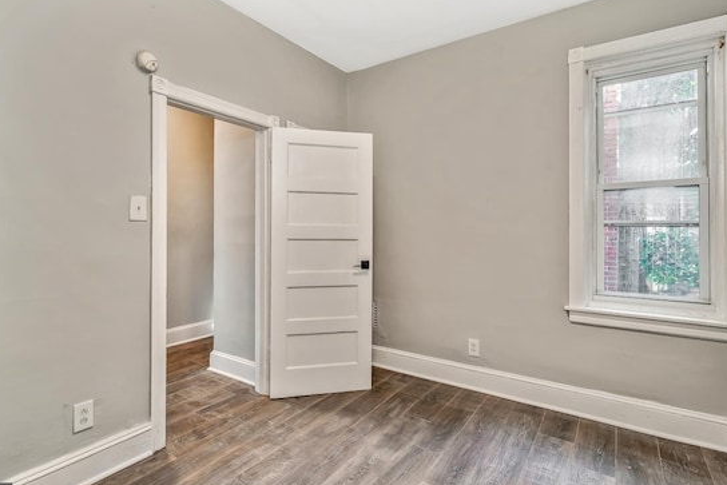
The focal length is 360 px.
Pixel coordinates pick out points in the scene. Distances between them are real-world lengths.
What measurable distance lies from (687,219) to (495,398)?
1686 millimetres

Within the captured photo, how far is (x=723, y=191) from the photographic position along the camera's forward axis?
211 cm

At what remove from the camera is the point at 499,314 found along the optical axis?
2.80 metres

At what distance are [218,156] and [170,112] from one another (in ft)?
3.99

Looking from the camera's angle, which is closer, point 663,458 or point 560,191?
point 663,458

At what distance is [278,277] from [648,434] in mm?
2527

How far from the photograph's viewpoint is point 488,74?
276 cm

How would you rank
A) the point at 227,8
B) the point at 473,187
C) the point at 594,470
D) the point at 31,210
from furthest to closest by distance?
the point at 473,187 → the point at 227,8 → the point at 594,470 → the point at 31,210

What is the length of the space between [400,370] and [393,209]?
1411 millimetres

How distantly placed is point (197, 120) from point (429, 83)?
2.66 meters

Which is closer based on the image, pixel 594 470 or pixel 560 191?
pixel 594 470

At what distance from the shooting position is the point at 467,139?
287cm

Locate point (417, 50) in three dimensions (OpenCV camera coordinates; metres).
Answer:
(0.45, -1.63, 3.03)

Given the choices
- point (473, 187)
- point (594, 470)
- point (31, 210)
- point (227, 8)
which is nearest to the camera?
point (31, 210)

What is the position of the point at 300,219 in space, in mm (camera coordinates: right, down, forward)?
(-485, -177, 2729)

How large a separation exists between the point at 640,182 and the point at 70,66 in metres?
3.25

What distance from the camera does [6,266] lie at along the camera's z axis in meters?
1.47

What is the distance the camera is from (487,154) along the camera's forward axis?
9.16ft

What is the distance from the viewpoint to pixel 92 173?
1.71 m

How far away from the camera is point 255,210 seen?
110 inches

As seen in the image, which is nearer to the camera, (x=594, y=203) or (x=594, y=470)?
(x=594, y=470)

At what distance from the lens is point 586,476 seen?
6.32ft

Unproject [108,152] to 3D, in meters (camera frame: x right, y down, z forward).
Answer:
(-1.29, -0.46, 1.77)
